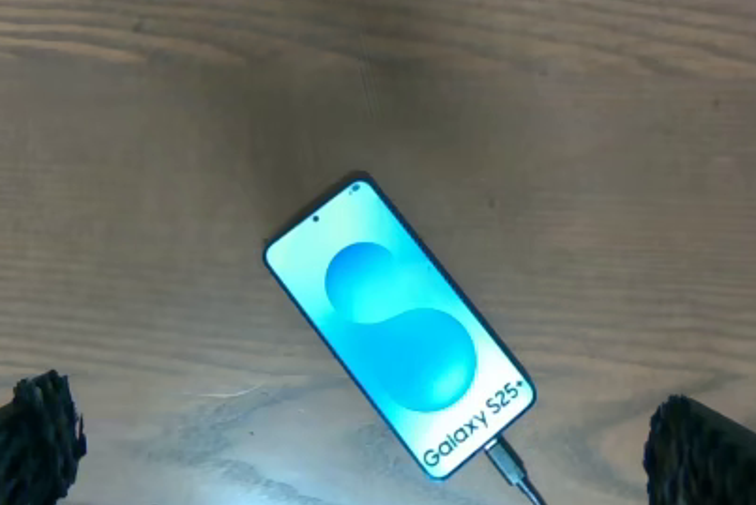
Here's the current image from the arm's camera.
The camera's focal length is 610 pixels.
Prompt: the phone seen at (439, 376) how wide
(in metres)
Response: About 0.08 m.

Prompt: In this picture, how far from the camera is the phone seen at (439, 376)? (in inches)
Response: About 13 in.

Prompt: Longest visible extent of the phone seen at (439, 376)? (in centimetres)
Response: About 16 cm.

